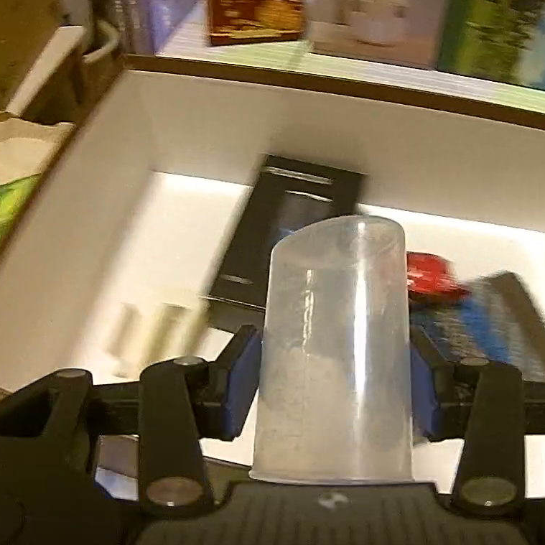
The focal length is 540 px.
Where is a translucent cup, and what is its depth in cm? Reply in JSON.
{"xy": [336, 337], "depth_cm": 12.5}
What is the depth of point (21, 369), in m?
0.256
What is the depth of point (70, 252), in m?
0.311
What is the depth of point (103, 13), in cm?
149.5
